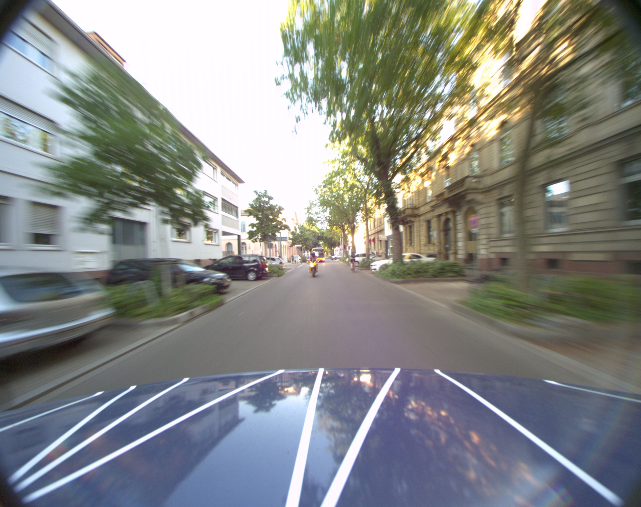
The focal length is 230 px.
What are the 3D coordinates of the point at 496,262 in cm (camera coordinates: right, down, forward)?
(969, 34, 1248)

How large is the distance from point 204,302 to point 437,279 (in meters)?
10.1

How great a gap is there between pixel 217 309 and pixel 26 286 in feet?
13.2

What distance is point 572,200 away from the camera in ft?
28.4

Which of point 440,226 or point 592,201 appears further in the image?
point 440,226

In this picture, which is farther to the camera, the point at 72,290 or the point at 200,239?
the point at 200,239

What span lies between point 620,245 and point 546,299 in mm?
6396

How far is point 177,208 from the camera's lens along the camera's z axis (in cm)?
661

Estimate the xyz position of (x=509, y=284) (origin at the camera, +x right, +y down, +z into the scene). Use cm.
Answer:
(411, 62, 493)

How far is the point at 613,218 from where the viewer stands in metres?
7.51

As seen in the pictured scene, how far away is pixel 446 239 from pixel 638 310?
15.1 m

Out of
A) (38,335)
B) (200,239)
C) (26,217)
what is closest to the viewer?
(38,335)

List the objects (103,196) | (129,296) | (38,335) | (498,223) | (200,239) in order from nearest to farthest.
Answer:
1. (38,335)
2. (103,196)
3. (129,296)
4. (498,223)
5. (200,239)

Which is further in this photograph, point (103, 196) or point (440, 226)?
point (440, 226)

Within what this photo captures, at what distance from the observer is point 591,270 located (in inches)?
319

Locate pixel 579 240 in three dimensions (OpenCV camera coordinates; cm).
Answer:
(968, -57, 846)

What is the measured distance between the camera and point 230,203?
24969mm

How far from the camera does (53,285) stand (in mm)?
3673

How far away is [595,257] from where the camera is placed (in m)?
7.98

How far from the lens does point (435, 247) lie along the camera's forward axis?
1974 centimetres

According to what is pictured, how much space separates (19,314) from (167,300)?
3.03m

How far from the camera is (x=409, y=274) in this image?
11.3 meters

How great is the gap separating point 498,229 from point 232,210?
24.3 meters
